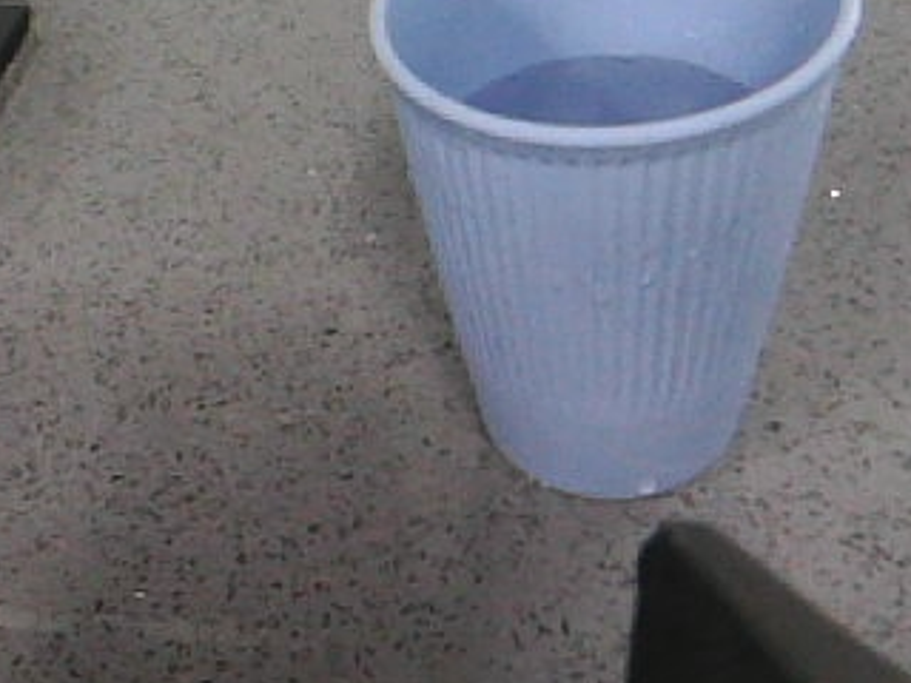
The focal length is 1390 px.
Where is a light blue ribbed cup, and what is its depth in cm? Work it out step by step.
Location: (610, 257)
Edges: (398, 116), (794, 233)
Size in the image = √((794 − 398)² + (233 − 116)²) = 413 px
True size ≈ 7.3 cm
Depth = focal length × true size / size in the image = 1390 × 7.3 / 413 = 24.6 cm
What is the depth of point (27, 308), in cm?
36.8
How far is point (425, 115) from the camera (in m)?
0.23
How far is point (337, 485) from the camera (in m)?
0.31
